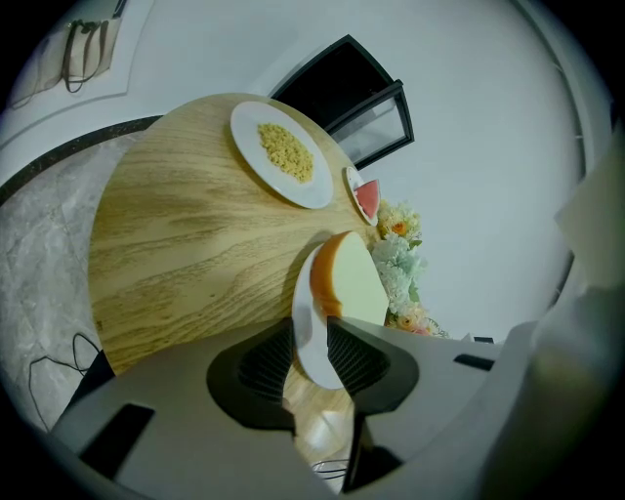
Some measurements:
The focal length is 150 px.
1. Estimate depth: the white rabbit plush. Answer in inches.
white rabbit plush not visible
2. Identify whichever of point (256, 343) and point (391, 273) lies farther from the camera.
point (391, 273)
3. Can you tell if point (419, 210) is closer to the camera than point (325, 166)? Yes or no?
no
